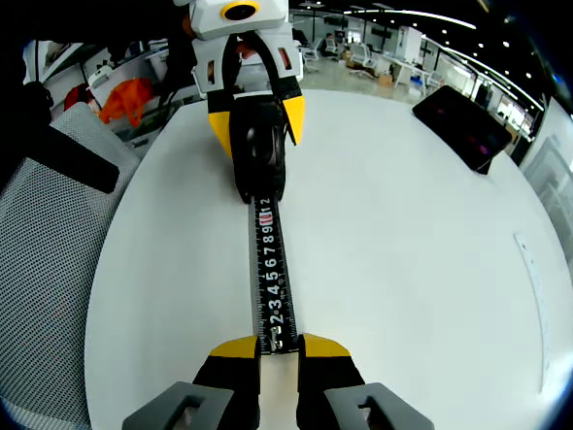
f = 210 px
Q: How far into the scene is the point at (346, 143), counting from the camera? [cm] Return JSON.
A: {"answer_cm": 26.2}
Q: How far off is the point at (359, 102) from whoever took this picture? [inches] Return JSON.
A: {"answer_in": 15.2}
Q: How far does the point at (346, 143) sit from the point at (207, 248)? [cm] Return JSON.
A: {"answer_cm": 21.9}
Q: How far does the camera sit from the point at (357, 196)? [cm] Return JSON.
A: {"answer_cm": 20.0}
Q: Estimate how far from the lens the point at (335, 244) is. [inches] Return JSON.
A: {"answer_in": 6.6}
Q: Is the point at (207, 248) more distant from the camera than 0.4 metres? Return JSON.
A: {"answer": false}
